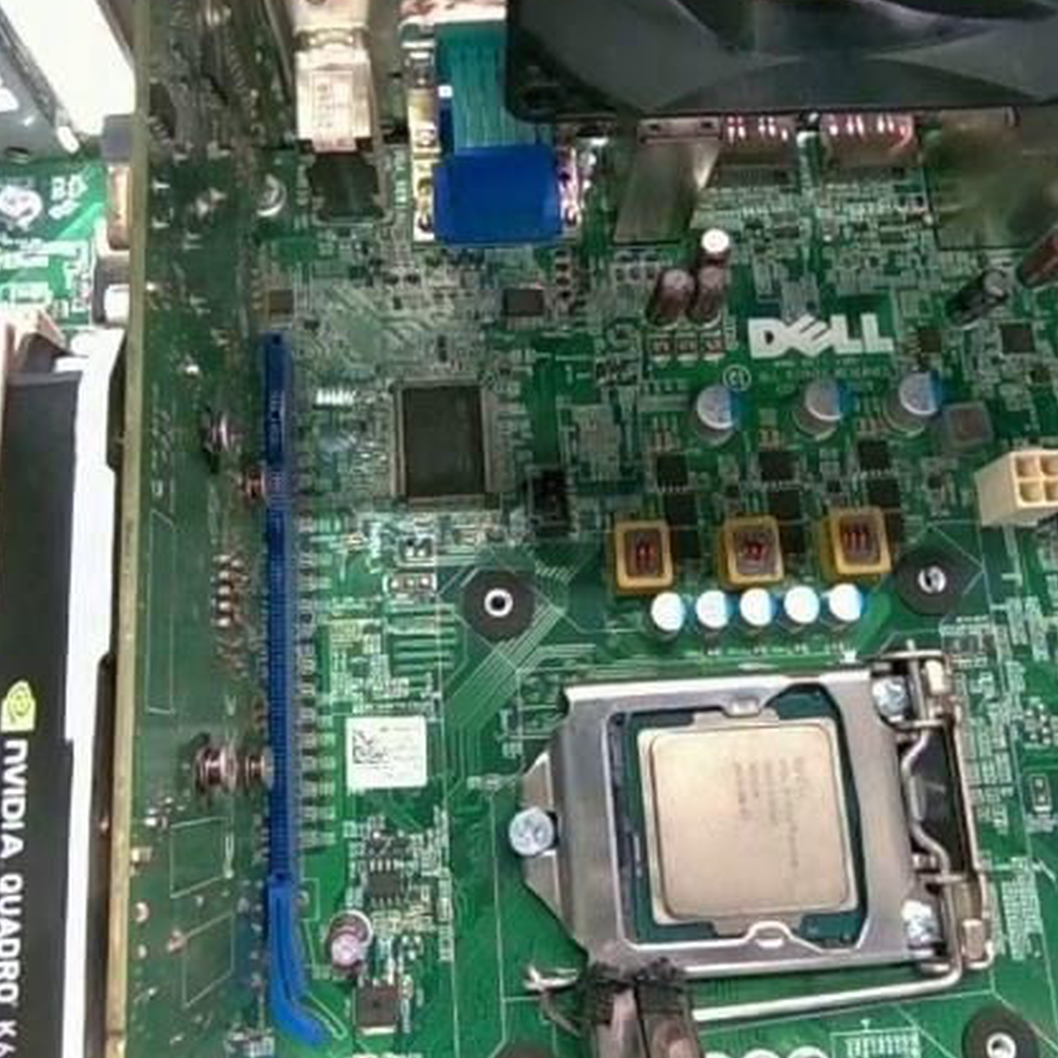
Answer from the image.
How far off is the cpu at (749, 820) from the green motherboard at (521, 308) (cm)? 9.6 cm
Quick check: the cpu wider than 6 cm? no
